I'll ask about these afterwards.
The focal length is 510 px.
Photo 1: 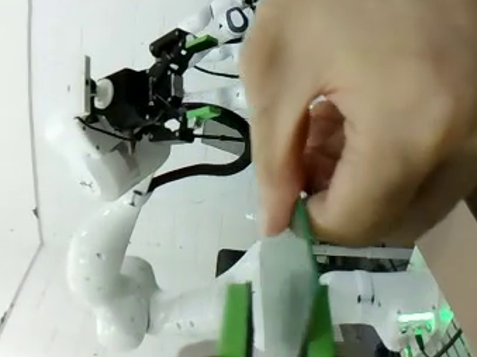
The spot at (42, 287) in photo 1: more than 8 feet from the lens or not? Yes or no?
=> Yes.
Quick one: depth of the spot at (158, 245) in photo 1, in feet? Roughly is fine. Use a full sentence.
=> The camera sees the spot at (158, 245) in photo 1 at a depth of 12 feet.
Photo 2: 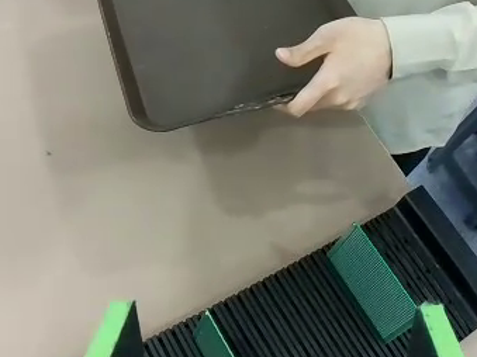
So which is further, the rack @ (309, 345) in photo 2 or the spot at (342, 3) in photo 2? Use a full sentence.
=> Between the rack @ (309, 345) in photo 2 and the spot at (342, 3) in photo 2, the more distant from the lens is the spot at (342, 3) in photo 2.
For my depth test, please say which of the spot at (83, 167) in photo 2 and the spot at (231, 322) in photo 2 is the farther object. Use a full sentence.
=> Of the two, the spot at (83, 167) in photo 2 and the spot at (231, 322) in photo 2, the farther is the spot at (83, 167) in photo 2.
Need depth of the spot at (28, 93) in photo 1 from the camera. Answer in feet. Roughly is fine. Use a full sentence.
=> The spot at (28, 93) in photo 1 lies at roughly 10 feet from the camera.
